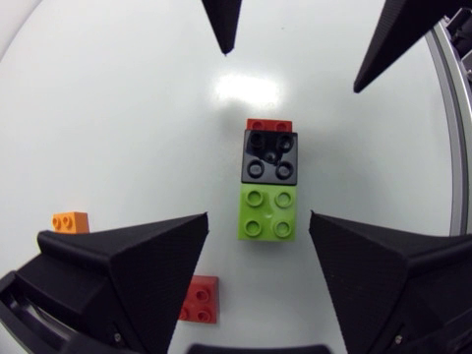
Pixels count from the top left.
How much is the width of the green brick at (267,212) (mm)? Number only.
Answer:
31
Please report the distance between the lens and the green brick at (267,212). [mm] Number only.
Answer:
119
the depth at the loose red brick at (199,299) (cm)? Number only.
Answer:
12.2
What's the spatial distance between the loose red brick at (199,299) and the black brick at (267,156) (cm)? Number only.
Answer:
10.2
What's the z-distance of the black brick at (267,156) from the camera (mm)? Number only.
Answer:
126
